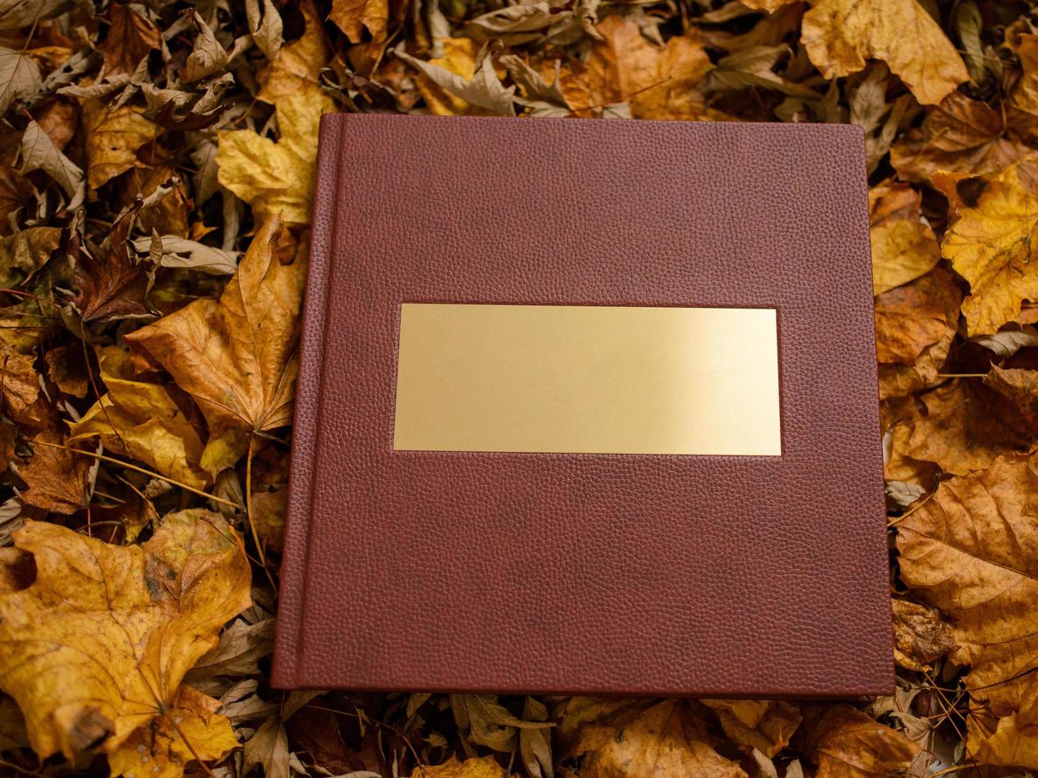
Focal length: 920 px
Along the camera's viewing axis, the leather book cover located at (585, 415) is 18.7 in out.
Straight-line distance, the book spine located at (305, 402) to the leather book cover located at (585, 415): 5.7 in.
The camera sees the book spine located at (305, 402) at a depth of 18.8 in.
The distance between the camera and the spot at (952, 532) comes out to 19.2 in.
